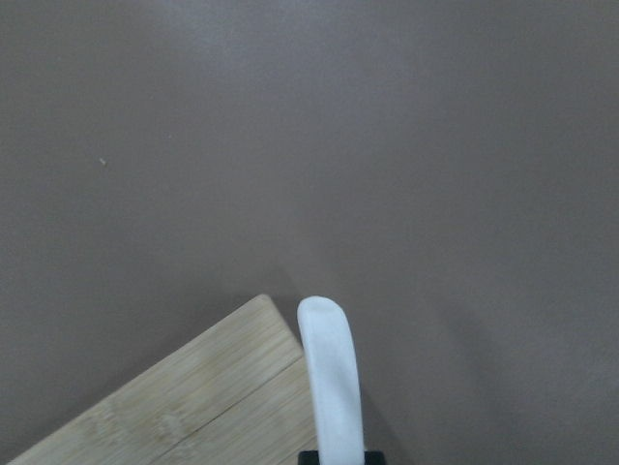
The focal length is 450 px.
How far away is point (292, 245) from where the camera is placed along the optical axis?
0.224 m

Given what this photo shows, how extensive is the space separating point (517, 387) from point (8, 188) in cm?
26.9

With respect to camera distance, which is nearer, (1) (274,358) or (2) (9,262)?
(1) (274,358)

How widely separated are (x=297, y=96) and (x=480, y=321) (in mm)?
148

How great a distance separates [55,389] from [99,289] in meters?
0.049

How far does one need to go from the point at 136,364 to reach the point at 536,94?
248mm

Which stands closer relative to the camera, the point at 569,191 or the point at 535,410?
the point at 535,410

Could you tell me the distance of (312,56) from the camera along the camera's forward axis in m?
0.246

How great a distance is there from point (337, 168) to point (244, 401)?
12.1 cm

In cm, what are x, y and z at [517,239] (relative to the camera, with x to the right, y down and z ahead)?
(10.5, 0.2, 22.7)

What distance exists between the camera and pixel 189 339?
21.3 cm

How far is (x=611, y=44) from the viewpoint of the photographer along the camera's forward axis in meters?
0.251

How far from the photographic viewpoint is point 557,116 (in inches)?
9.49

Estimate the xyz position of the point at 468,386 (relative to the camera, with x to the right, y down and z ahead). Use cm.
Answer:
(7.5, 7.1, 21.2)

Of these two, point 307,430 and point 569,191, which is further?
point 569,191

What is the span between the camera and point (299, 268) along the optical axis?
0.221m

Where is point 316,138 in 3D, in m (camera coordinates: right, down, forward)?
(0.004, -0.051, 0.236)

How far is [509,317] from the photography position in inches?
8.62

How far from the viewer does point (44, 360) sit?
0.688 ft

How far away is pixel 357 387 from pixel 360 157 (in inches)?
4.98

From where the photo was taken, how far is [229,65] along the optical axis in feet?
0.799
